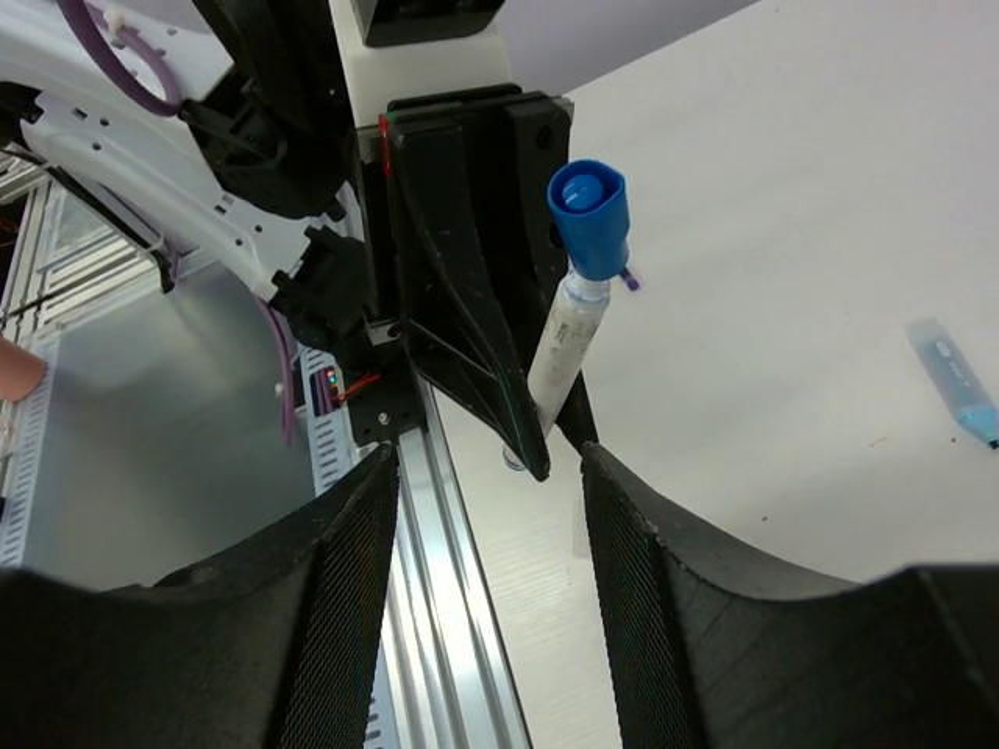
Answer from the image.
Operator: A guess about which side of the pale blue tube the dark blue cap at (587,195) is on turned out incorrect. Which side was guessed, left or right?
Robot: right
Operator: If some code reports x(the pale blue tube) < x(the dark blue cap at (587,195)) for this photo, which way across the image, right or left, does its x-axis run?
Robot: left
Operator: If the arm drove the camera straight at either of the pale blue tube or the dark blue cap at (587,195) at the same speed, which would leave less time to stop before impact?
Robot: the dark blue cap
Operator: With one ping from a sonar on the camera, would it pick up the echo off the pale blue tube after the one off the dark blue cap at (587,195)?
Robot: yes
